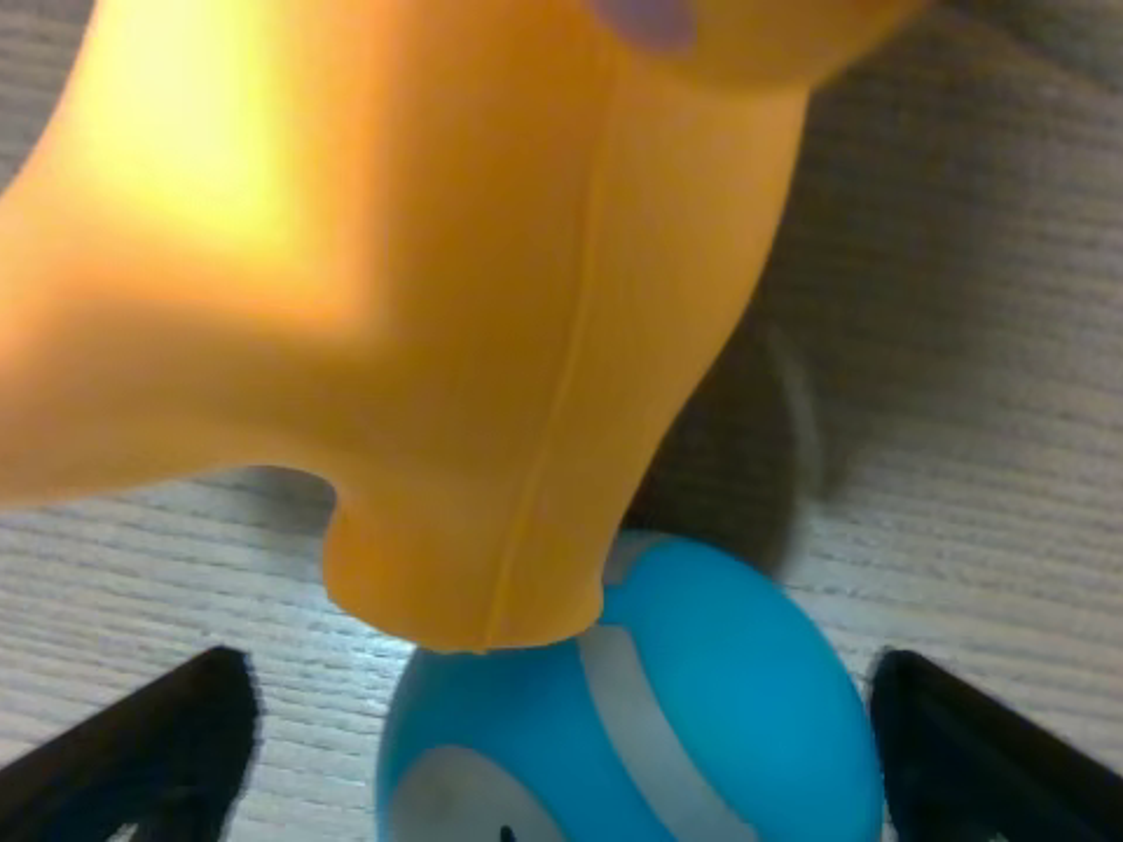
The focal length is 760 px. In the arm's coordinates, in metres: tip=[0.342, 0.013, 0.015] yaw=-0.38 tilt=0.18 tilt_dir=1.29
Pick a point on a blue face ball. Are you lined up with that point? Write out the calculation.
Blue face ball: at (670, 728)
Where the gripper would land: (550, 588)
Offset right in the image ≈ 0.012 m
Offset up in the image ≈ 0.014 m, ignoring height (the point only appears below the landing spot because of the viewpoint)
Image right, in the arm's axes = (cos(yaw), sin(yaw)) = (cos(-0.38), sin(-0.38)) = (0.929, -0.371)
Image up, in the arm's axes = (-sin(yaw), cos(yaw)) = (0.371, 0.929)
Move = offset right · image right + offset up · image up = 0.012 · (0.929, -0.371) + 0.014 · (0.371, 0.929) = (0.016, 0.009) m
New position = tip + move = (0.342, 0.013) + (0.016, 0.009) = (0.358, 0.022) m
Length of the move = √(0.016² + 0.009²) = 0.018 m
Lined up (within 0.02 m)? 0.018 < 0.02, so yes
